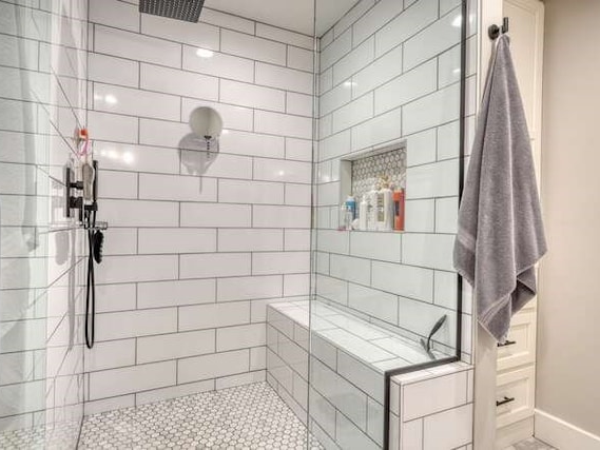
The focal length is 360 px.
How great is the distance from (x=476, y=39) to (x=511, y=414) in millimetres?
1657

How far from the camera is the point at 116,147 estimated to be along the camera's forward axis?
1.84 meters

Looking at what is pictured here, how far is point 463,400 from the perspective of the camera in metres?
1.23

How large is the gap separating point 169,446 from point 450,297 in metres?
1.38

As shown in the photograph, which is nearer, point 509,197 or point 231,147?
point 509,197

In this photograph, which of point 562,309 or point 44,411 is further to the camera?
point 562,309

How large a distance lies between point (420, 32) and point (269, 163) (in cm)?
109

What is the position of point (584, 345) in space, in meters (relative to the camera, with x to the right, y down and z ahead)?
(1.25, 0.53, 1.54)

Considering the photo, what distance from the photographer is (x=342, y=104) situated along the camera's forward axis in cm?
180

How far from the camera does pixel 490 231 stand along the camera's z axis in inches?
44.2

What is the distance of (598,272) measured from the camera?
150 cm

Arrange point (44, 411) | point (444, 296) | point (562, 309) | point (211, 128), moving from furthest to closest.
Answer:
1. point (211, 128)
2. point (562, 309)
3. point (444, 296)
4. point (44, 411)

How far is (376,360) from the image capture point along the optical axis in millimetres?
1291

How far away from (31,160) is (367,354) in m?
1.19

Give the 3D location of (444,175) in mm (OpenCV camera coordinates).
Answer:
(551, -189, 1348)

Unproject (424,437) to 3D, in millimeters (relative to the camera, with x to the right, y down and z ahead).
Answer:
(410, 700, 1165)

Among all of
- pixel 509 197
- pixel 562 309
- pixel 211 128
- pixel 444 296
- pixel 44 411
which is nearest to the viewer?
pixel 44 411

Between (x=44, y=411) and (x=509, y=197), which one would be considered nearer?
(x=44, y=411)

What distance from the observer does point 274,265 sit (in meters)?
2.22

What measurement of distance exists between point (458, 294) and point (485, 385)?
334mm

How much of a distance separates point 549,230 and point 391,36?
1182mm

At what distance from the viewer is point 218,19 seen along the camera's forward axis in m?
2.05

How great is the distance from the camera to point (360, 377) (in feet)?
4.32
